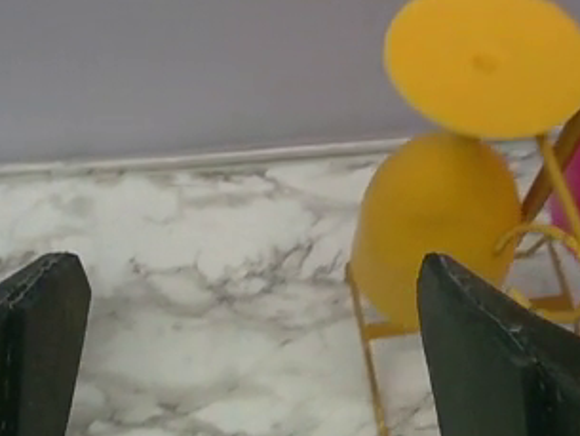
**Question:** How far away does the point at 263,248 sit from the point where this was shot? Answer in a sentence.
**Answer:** It's about 61.4 cm away.

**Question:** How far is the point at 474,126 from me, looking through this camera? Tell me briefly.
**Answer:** Roughly 25.0 cm.

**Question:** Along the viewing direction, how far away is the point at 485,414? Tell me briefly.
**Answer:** Somewhere near 10.1 cm.

